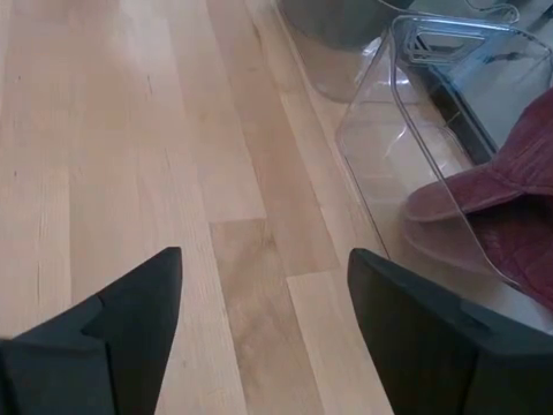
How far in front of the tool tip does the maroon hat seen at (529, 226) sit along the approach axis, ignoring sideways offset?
8.3 cm.
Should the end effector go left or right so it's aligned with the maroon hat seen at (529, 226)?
Right.
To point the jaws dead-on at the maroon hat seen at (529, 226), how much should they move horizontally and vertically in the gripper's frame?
Right: 14.5 cm, then down: 2.1 cm.
